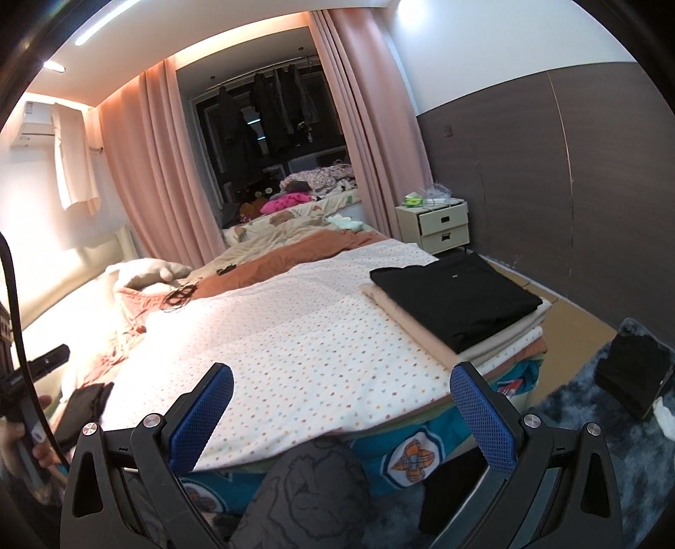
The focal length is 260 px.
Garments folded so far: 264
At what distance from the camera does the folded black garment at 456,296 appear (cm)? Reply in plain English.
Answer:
The distance between the lens and the folded black garment at 456,296 is 49.9 cm.
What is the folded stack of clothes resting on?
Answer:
The folded stack of clothes is on the bed.
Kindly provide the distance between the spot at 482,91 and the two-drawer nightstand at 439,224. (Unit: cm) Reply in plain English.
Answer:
The 3D distance between the spot at 482,91 and the two-drawer nightstand at 439,224 comes to 96.2 cm.
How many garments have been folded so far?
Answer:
264 garments
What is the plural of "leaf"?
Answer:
Leaves
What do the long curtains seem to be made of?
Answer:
They seem to be made of fabric.
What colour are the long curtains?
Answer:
Pink
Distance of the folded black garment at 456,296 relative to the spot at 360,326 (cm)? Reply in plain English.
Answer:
The straight-line distance between the spot at 360,326 and the folded black garment at 456,296 is 23.7 cm.
